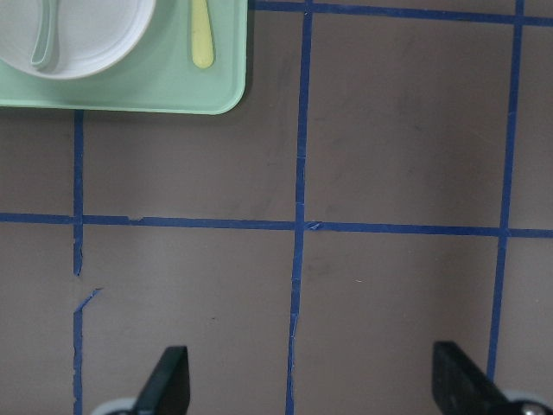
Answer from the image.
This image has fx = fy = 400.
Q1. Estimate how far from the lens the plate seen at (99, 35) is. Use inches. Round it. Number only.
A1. 17

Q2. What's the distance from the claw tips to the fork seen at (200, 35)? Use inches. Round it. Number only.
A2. 14

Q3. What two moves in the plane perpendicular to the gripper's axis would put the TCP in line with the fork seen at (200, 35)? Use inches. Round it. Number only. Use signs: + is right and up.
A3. (-4, 8)

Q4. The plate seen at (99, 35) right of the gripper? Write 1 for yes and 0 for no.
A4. 0

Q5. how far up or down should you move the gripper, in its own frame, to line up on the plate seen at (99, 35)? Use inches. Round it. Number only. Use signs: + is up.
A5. 8

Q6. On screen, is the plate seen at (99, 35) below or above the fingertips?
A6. above

